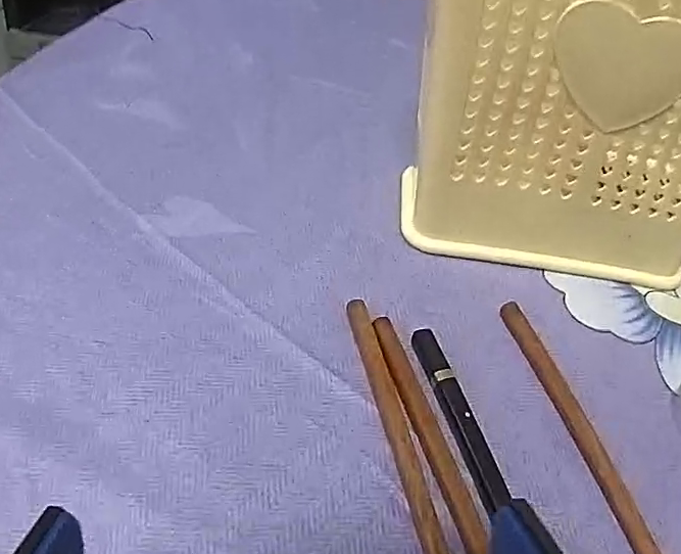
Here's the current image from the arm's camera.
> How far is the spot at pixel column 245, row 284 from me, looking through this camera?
23.5 centimeters.
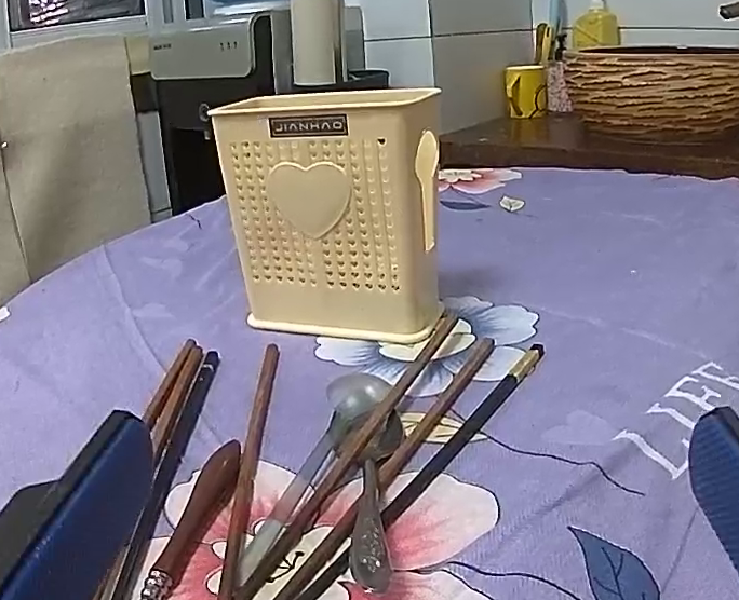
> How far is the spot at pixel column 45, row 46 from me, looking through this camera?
105.4 centimeters.
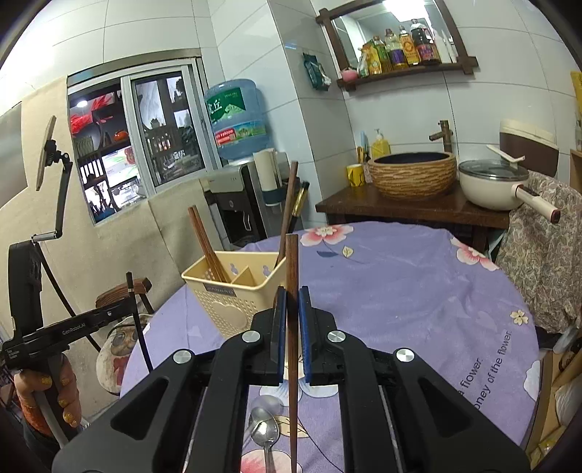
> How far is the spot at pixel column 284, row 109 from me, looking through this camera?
91.8 centimeters.
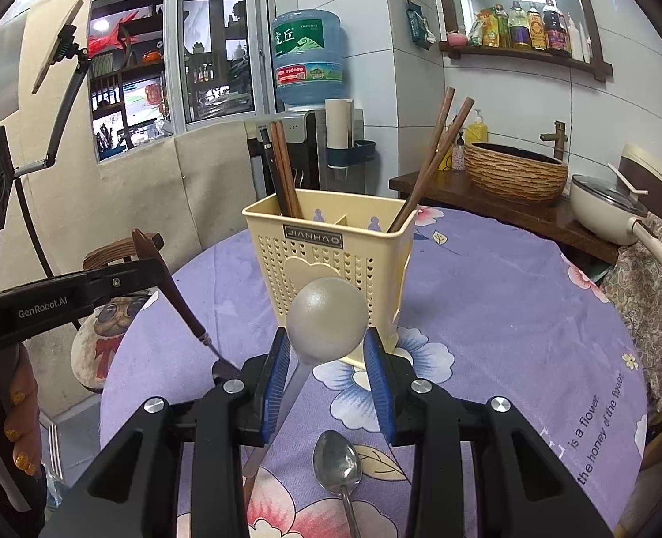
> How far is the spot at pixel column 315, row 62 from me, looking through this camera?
72.3 centimeters.
